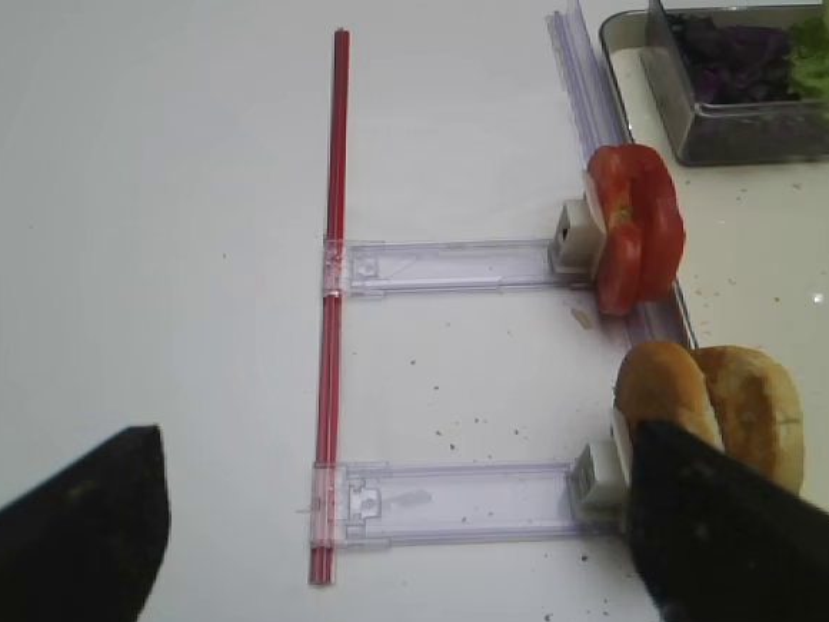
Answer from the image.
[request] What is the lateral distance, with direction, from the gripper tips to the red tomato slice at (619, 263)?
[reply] right 4 inches
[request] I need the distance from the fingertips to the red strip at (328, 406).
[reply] about 10 inches
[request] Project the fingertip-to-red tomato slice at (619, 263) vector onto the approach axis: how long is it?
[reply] about 9 inches
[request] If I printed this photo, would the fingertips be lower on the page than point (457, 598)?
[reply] no
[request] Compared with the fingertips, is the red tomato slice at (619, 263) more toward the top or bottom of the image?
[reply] top
